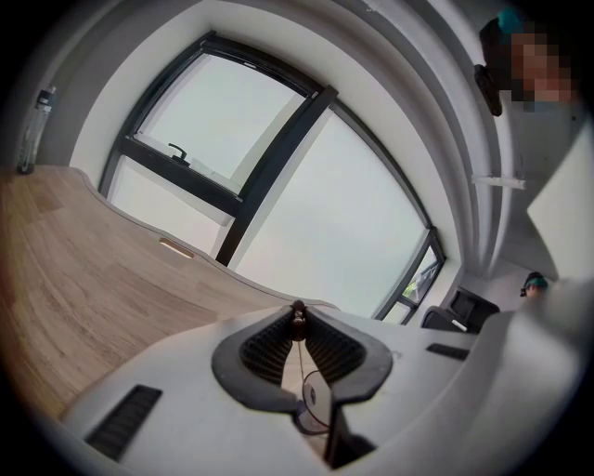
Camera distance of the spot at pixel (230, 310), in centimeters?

27.2 centimeters

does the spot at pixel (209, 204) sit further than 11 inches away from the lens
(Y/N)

Y

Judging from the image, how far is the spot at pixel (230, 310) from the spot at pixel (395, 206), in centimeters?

134.2 centimeters

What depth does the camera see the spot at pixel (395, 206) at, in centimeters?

105.3 centimeters

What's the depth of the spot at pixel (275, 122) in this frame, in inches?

25.7 inches

